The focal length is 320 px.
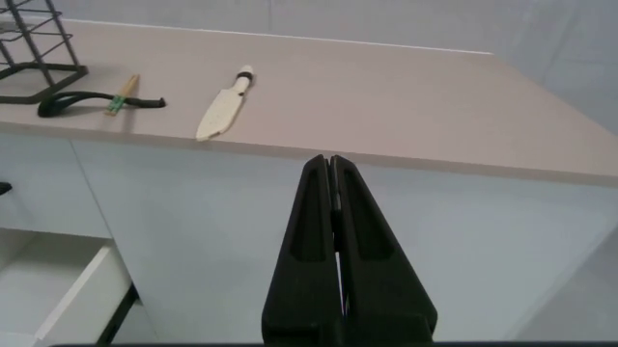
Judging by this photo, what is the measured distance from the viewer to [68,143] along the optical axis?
0.460 metres

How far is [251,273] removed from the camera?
2.140ft

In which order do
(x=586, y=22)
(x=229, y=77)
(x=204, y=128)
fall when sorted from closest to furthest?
(x=204, y=128) < (x=229, y=77) < (x=586, y=22)

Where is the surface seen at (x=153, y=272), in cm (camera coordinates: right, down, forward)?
(-31.8, 20.1, 65.8)

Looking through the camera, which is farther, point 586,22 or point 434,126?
point 586,22

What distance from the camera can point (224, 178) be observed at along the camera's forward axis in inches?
19.35

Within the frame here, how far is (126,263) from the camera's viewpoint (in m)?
0.641

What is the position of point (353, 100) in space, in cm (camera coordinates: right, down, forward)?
(7.7, -12.2, 51.8)

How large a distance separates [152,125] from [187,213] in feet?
0.558

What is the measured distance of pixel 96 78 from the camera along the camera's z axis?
0.517m

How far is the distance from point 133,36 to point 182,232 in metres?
0.474

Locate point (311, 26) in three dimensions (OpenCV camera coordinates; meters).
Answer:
(0.014, -0.427, 0.906)

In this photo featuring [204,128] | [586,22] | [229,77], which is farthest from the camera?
[586,22]

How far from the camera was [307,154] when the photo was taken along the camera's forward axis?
16.93 inches

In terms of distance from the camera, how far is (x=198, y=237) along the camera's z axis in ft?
1.917

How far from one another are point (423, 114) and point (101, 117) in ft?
1.561

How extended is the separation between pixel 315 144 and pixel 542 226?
37.3 centimetres

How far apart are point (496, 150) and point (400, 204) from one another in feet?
0.495

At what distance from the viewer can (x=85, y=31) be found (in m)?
0.702

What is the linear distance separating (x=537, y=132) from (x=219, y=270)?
2.004ft

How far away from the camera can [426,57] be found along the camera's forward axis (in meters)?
0.751

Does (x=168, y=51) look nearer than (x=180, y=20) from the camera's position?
Yes

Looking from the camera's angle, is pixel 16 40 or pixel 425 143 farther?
pixel 16 40
